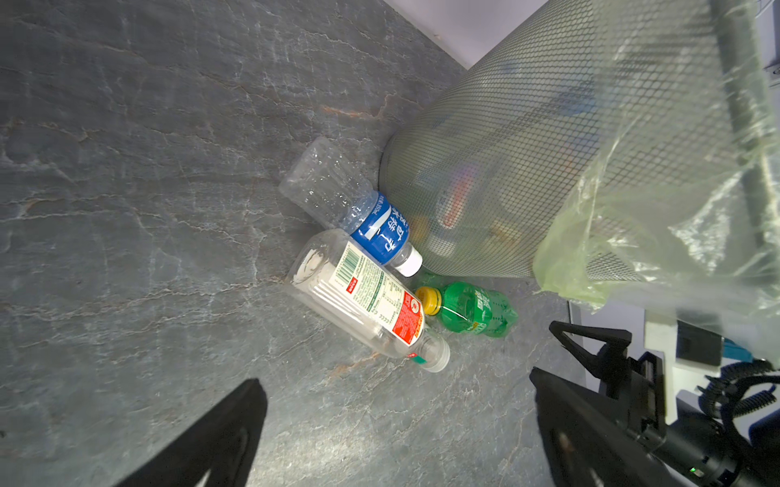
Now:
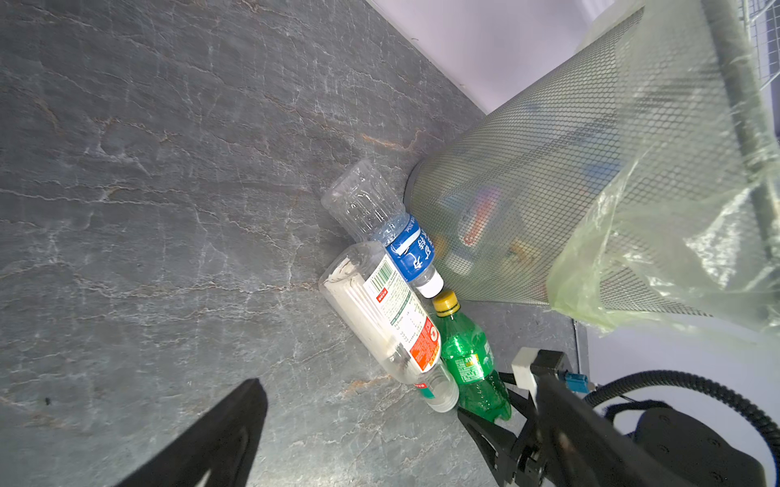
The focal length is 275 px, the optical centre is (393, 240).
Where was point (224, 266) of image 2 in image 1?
[178, 271]
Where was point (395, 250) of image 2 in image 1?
[364, 234]
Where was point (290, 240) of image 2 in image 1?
[251, 234]
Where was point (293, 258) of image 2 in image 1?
[257, 252]
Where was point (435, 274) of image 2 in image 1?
[413, 252]
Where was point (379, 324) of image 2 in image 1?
[354, 313]
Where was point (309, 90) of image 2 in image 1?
[254, 61]
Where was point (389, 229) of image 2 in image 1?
[355, 213]
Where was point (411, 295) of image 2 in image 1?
[384, 275]
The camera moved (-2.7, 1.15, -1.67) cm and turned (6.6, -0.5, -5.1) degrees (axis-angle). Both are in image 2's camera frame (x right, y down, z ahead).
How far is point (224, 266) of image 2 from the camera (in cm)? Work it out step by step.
In image 1: (178, 271)
Lens distortion: small
Corrected for the turn = (178, 271) rotated by (-6.6, 0.5, 5.1) degrees = (175, 284)
Shift in x = 175 − 224 = -49 px
Pixels from centre = 175 − 393 = -218 px
Depth = (focal length × move right − pixels from centre × move ahead) / shift = (275 × (-2.7) − (-218) × (-1.67)) / (-49) = (-742.5 − 364.06) / (-49) = -1106.56 / (-49) = 22.6 cm
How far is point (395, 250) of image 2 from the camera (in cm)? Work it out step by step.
In image 1: (364, 234)
Lens distortion: small
Corrected for the turn = (364, 234) rotated by (-6.6, 0.5, 5.1) degrees = (366, 263)
Shift in x = 366 − 395 = -29 px
Pixels from centre = 366 − 393 = -27 px
Depth = (focal length × move right − pixels from centre × move ahead) / shift = (275 × (-2.7) − (-27) × (-1.67)) / (-29) = (-742.5 − 45.09) / (-29) = -787.59 / (-29) = 27.2 cm
